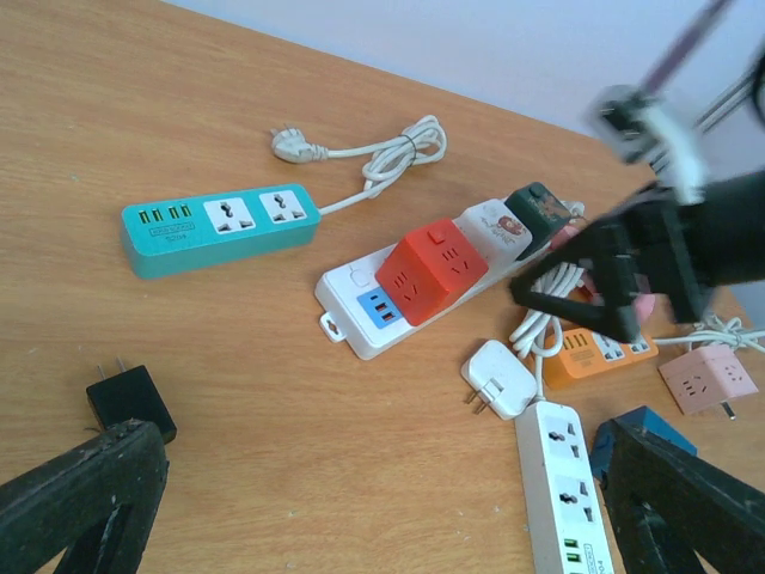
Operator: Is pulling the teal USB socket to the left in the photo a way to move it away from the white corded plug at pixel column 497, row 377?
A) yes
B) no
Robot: A) yes
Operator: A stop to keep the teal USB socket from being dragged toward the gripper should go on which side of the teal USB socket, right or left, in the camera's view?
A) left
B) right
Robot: B) right
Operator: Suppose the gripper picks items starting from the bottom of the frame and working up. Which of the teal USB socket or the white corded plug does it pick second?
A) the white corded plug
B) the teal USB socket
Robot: B) the teal USB socket
